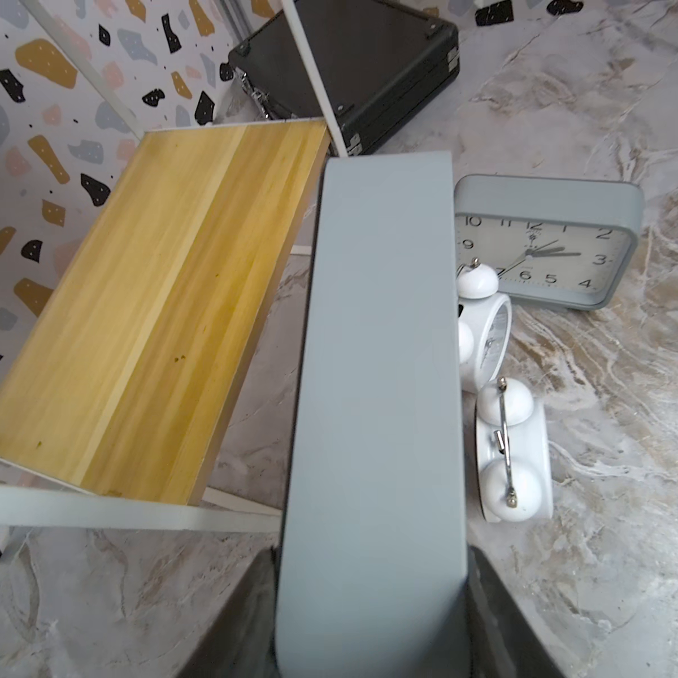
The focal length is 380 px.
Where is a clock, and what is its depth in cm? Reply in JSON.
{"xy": [553, 231], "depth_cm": 30.3}
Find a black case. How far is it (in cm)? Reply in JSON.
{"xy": [387, 57], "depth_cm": 47.6}
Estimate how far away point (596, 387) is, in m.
0.330
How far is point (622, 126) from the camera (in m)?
0.425
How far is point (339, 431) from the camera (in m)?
0.088
